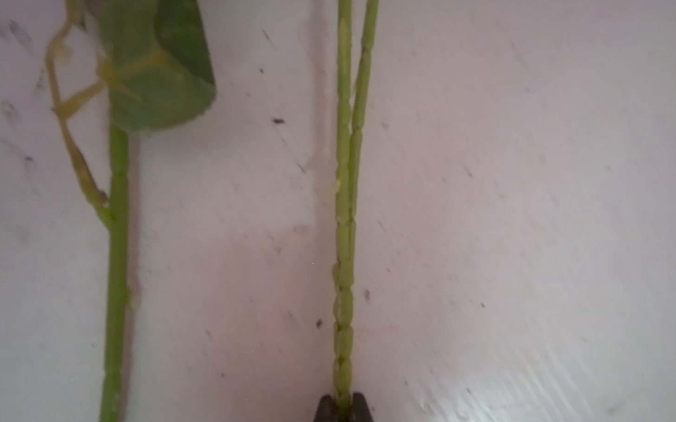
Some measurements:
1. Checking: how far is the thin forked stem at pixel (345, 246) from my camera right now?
about 0.101 metres
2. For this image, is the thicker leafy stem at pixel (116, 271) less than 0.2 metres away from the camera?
yep
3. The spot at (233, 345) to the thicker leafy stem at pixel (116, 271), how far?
about 0.042 metres
